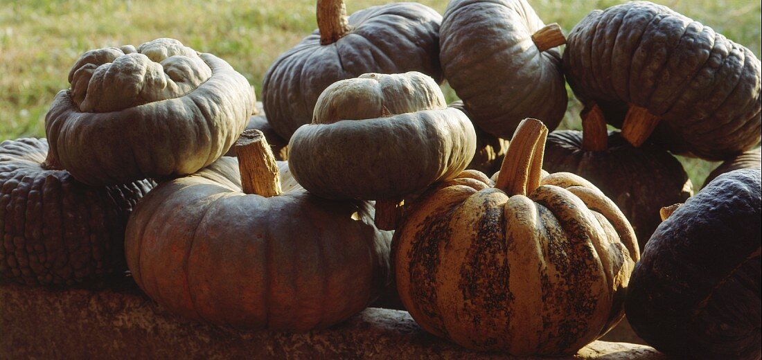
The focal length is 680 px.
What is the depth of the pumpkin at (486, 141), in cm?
276.4
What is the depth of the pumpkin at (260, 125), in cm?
302.3
